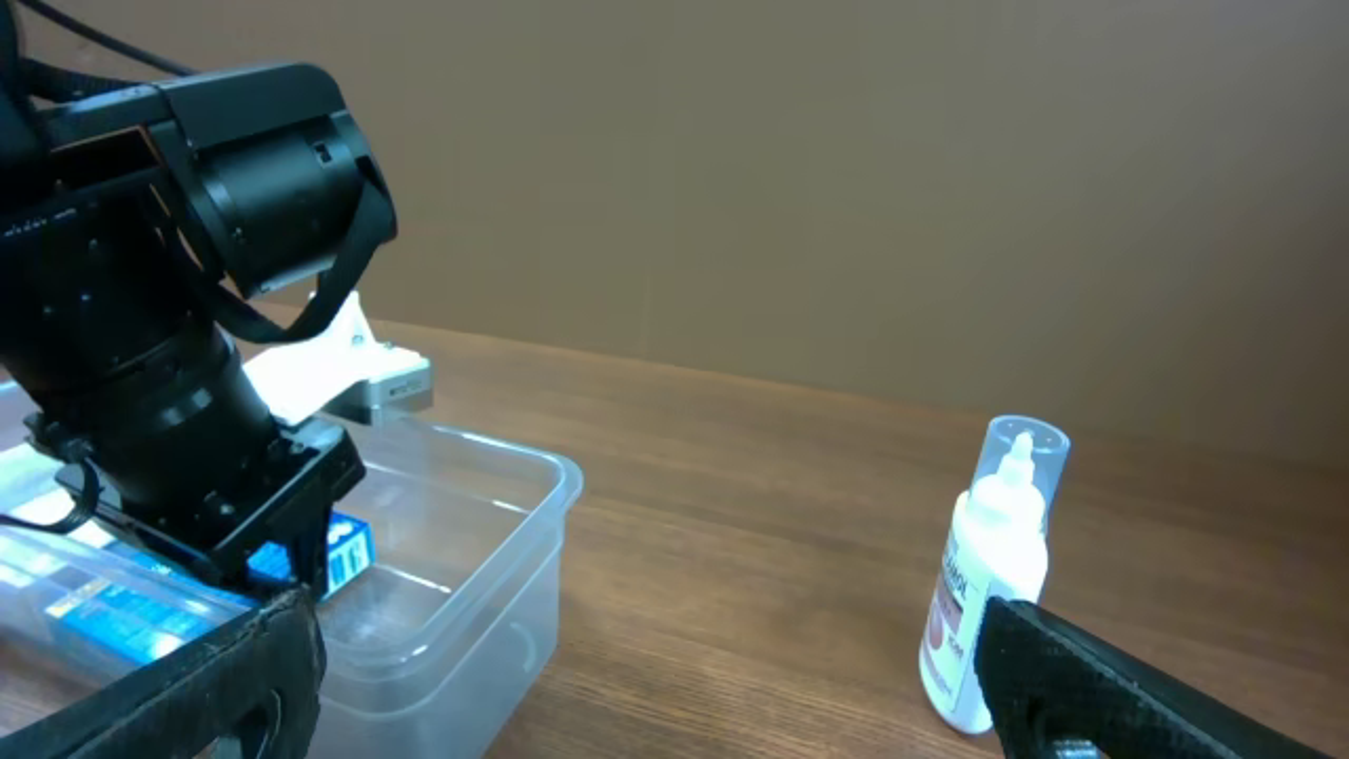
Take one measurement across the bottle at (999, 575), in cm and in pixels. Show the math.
Real span ≈ 4.0 cm
Opposite edges: (943, 561), (1041, 586)
Span in the image = sqrt((1041 - 943)^2 + (586 - 561)^2) = 101 px
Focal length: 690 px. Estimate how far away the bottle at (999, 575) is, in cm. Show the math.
Depth = focal length * real span / span in the image = 690 * 4.0 / 101 = 27.3 cm
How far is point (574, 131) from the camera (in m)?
0.604
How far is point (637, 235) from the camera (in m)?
0.626
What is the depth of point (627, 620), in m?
0.355
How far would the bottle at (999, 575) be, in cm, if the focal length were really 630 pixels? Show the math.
Depth = focal length * real span / span in the image = 630 * 4.0 / 101 = 25.0 cm
